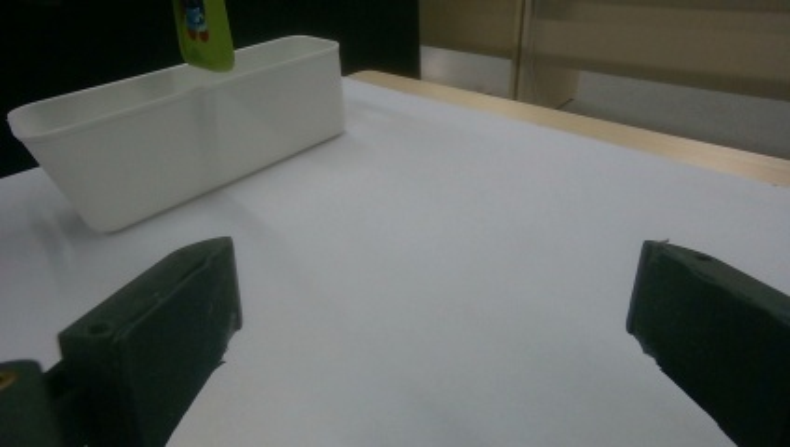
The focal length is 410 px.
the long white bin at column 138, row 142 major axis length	0.256 metres.
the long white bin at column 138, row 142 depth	0.317 metres.
